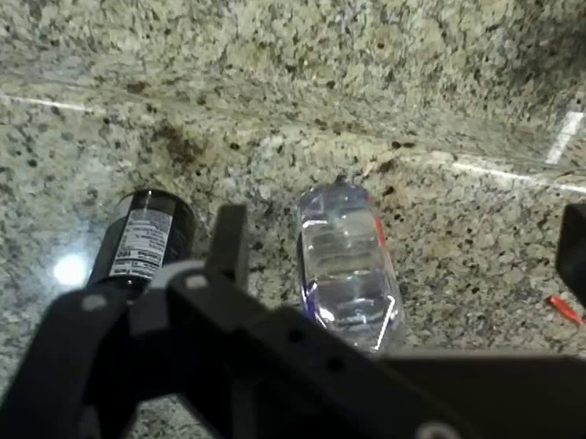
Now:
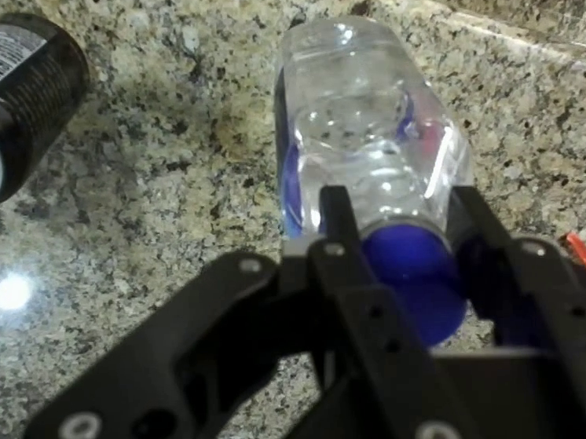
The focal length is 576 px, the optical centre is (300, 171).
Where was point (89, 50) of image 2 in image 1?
[193, 204]
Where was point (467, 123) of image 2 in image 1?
[469, 230]
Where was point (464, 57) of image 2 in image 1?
[465, 190]
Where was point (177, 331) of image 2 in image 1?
on the gripper
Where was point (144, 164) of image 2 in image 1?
hidden
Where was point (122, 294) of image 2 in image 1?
hidden
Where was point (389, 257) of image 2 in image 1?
moved
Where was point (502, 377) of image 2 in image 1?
on the gripper
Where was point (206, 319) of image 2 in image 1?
on the gripper
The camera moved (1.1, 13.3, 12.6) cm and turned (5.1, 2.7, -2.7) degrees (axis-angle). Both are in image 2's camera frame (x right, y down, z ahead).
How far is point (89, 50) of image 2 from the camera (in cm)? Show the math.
Match in image 1: (193, 204)
Lens distortion: small
Corrected for the turn = (193, 204) rotated by (-5.1, -2.7, 2.7) degrees = (161, 251)
Parallax in y = 251 - 50 = 201 px
Pixels from centre = 251 - 171 = 80 px
Depth = (focal length * move down - pixels from centre * move ahead) / parallax = (576 * 13.3 - 80 * 12.6) / 201 = (7660.8 - 1008) / 201 = 6652.8 / 201 = 33.1 cm
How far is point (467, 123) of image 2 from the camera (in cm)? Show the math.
Match in image 1: (469, 230)
Lens distortion: small
Corrected for the turn = (469, 230) rotated by (-5.1, -2.7, 2.7) degrees = (438, 289)
Parallax in y = 289 - 123 = 166 px
Pixels from centre = 289 - 171 = 118 px
Depth = (focal length * move down - pixels from centre * move ahead) / parallax = (576 * 13.3 - 118 * 12.6) / 166 = (7660.8 - 1486.8) / 166 = 6174 / 166 = 37.2 cm
